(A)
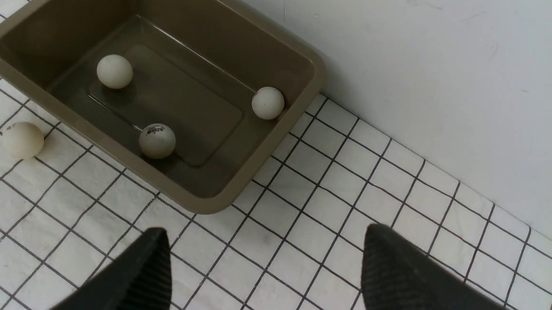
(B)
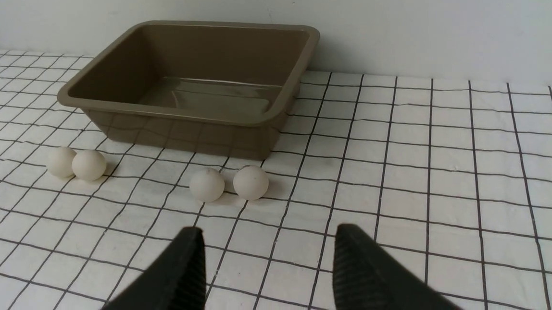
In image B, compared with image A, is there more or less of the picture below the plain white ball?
less

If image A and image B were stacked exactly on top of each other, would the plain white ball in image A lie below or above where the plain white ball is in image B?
above

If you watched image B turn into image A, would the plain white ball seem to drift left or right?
left

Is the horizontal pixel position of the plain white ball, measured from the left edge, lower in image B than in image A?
no

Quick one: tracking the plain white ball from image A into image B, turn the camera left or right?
right

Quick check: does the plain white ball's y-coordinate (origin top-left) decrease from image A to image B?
no

